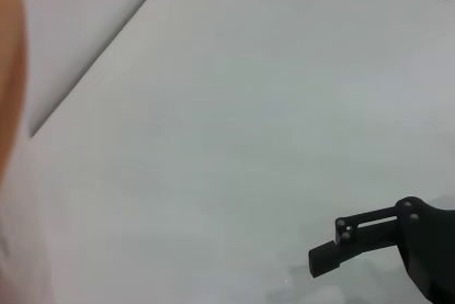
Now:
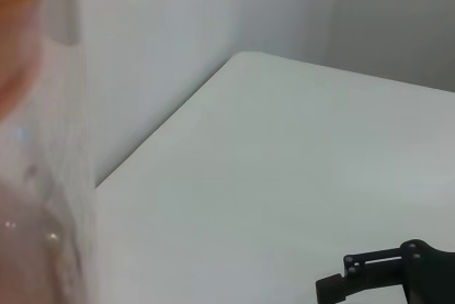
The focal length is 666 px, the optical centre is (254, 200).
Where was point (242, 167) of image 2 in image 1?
[208, 103]
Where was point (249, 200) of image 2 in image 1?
[219, 142]
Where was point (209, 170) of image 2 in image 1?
[172, 109]
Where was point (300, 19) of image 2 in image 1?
out of view
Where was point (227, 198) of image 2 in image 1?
[195, 141]
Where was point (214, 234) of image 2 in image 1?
[185, 184]
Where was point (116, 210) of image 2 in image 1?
[76, 163]
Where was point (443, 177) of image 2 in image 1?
[419, 101]
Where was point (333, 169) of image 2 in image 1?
[304, 99]
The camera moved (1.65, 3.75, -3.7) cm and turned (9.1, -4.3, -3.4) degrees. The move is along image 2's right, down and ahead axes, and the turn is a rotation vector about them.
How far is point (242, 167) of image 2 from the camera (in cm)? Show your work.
In image 1: (208, 103)
Lens distortion: small
With the camera's turn undone = (208, 103) rotated by (-9.1, 4.3, 3.4) degrees = (261, 208)
Parallax in y = 208 - 167 = 41 px
Pixels from centre = 208 - 200 = 8 px
Depth = (focal length · move down - pixels from centre · move ahead) / parallax = (666 · 3.75 - 8 · (-3.7)) / 41 = (2497.5 - (-29.6)) / 41 = 2527.1 / 41 = 61.6 cm
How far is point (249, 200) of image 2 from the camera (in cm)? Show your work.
In image 1: (219, 142)
Lens distortion: small
With the camera's turn undone = (219, 142) rotated by (-9.1, 4.3, 3.4) degrees = (269, 248)
Parallax in y = 248 - 200 = 48 px
Pixels from centre = 248 - 200 = 48 px
Depth = (focal length · move down - pixels from centre · move ahead) / parallax = (666 · 3.75 - 48 · (-3.7)) / 48 = (2497.5 - (-177.6)) / 48 = 2675.1 / 48 = 55.7 cm
